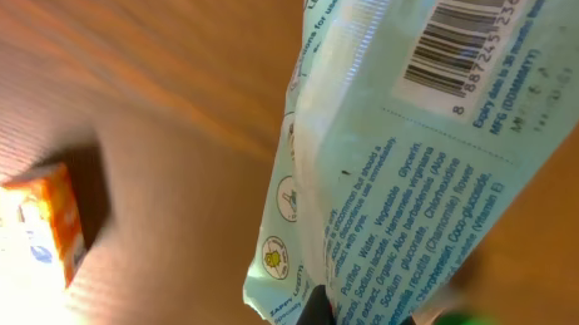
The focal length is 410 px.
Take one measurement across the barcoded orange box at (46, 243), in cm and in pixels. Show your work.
Real size ~ 8.4 cm
Endpoints: (31, 170), (55, 287)
Size in pixels = sqrt((55 - 31)**2 + (287 - 170)**2) = 119 px
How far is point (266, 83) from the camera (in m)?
0.34
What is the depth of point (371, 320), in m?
0.07
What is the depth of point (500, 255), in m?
0.48
